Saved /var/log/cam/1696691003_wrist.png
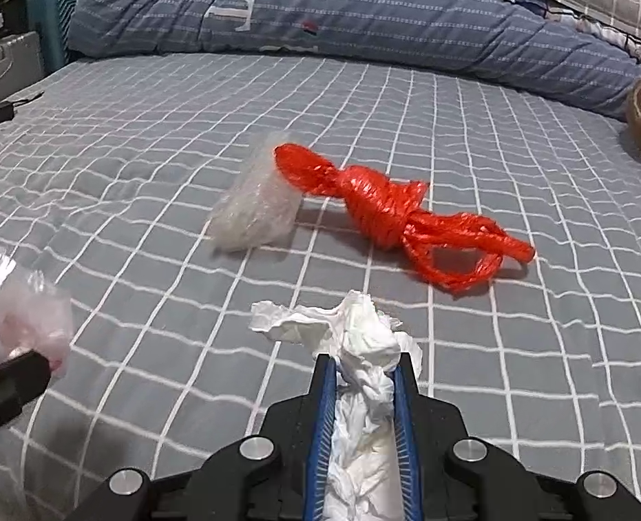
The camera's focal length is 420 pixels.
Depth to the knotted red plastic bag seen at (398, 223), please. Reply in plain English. Along the camera's viewing axis, the knotted red plastic bag seen at (398, 223) is 317 millimetres out.
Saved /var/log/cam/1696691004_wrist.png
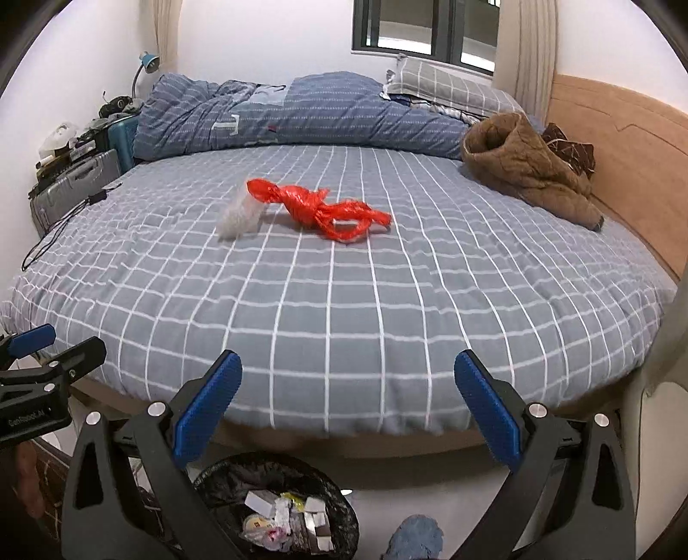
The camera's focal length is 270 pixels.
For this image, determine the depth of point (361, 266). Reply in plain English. Point (361, 266) sits 324 millimetres from the camera.
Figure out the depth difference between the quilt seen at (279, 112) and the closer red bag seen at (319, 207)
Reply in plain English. Behind the red bag seen at (319, 207), at a greater camera distance, sits the quilt seen at (279, 112), by 445 millimetres.
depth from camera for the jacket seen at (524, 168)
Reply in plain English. The jacket seen at (524, 168) has a depth from the camera of 550 millimetres.
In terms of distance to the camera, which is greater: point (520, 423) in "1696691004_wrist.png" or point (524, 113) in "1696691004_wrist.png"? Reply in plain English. Checking point (520, 423) in "1696691004_wrist.png" against point (524, 113) in "1696691004_wrist.png", the farther from the camera turns out to be point (524, 113) in "1696691004_wrist.png".
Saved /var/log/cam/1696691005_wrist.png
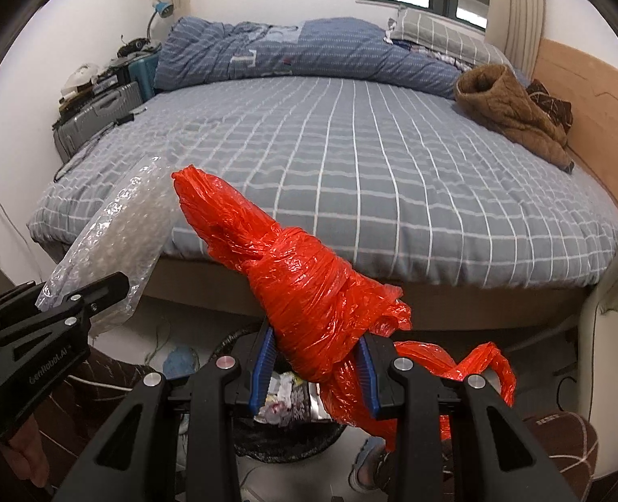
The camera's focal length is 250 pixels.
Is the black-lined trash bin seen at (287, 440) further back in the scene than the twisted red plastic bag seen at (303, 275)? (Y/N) Y.
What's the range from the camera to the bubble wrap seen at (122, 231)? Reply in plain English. The bubble wrap seen at (122, 231) is at a depth of 129 millimetres.
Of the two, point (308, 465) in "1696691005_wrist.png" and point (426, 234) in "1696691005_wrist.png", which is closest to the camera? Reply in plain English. Comparing point (308, 465) in "1696691005_wrist.png" and point (426, 234) in "1696691005_wrist.png", the smaller distance from the camera belongs to point (426, 234) in "1696691005_wrist.png".
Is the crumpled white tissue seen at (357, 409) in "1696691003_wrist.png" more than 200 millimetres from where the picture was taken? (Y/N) N.
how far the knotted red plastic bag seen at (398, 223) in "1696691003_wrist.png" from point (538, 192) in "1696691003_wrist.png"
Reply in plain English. Going straight from the knotted red plastic bag seen at (398, 223) in "1696691003_wrist.png" to point (538, 192) in "1696691003_wrist.png" covers 236 millimetres.
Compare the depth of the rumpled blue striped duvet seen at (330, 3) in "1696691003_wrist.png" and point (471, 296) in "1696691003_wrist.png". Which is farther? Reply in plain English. Between the rumpled blue striped duvet seen at (330, 3) in "1696691003_wrist.png" and point (471, 296) in "1696691003_wrist.png", the more distant from the lens is the rumpled blue striped duvet seen at (330, 3) in "1696691003_wrist.png".
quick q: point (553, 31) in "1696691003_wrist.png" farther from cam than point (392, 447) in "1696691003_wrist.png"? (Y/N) Y.
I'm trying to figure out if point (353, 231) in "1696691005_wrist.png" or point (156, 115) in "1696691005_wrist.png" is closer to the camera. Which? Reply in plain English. From the camera's viewpoint, the closer of point (353, 231) in "1696691005_wrist.png" and point (156, 115) in "1696691005_wrist.png" is point (353, 231) in "1696691005_wrist.png".
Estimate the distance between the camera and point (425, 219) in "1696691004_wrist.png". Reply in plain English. The camera is separated from point (425, 219) in "1696691004_wrist.png" by 441 millimetres.
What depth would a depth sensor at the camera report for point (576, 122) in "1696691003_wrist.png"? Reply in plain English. The z-distance from the camera to point (576, 122) in "1696691003_wrist.png" is 704 millimetres.
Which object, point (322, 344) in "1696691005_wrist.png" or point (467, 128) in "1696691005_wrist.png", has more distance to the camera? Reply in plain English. Comparing point (322, 344) in "1696691005_wrist.png" with point (467, 128) in "1696691005_wrist.png", the object at greater depth is point (467, 128) in "1696691005_wrist.png".
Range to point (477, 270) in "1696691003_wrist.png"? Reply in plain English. In camera coordinates, point (477, 270) in "1696691003_wrist.png" has a depth of 302 millimetres.
